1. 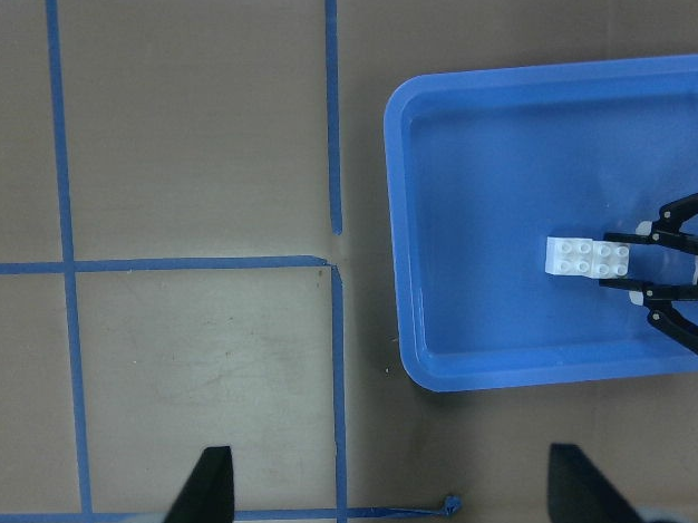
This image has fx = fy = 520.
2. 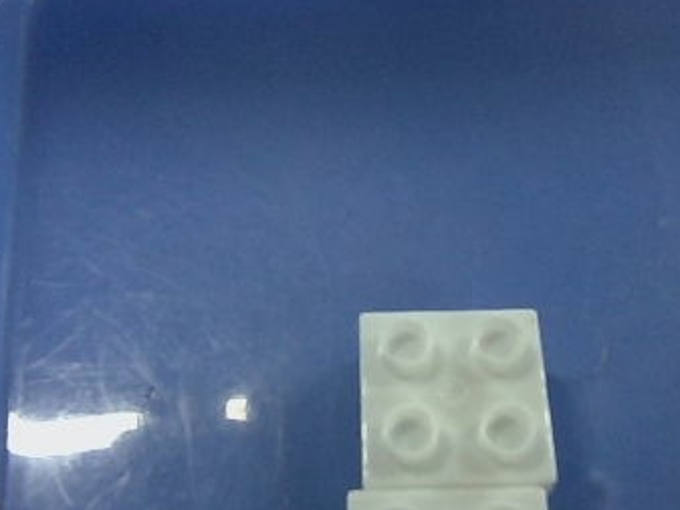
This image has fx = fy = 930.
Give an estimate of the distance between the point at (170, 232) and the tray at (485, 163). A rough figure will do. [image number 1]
approx. 11 inches
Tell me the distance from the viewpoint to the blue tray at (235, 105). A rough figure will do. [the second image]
approx. 9 inches
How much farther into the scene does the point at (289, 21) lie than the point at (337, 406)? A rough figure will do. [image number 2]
approx. 2 inches
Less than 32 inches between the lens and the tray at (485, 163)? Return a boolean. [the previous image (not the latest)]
true
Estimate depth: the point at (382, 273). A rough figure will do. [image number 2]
approx. 8 inches
